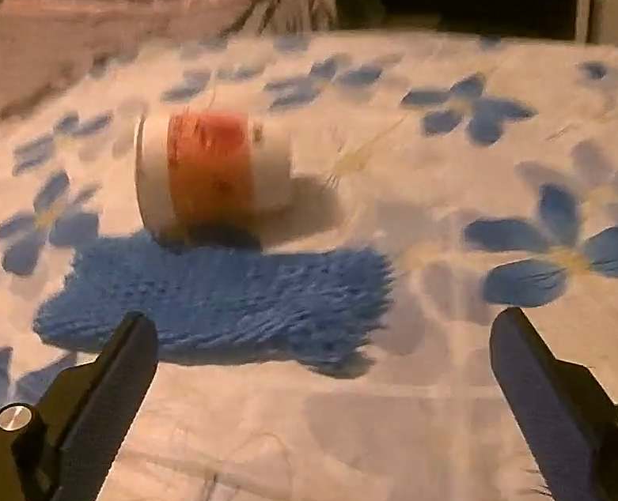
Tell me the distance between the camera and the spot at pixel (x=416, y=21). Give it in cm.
139.9cm
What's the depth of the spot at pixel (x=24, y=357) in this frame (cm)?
22.3cm
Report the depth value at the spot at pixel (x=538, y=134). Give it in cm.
31.2cm
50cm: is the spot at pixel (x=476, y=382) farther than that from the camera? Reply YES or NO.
NO
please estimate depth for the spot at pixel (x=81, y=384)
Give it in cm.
8.3cm
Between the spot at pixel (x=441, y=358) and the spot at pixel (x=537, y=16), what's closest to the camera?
the spot at pixel (x=441, y=358)
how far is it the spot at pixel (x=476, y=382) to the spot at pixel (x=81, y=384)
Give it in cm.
15.4cm
